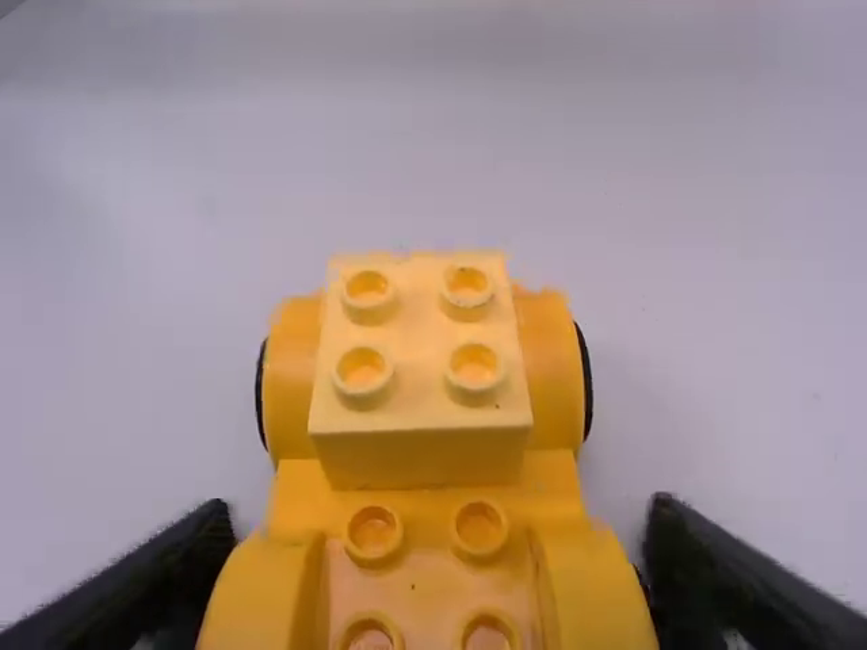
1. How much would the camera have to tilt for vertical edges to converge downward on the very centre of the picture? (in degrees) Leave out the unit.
41
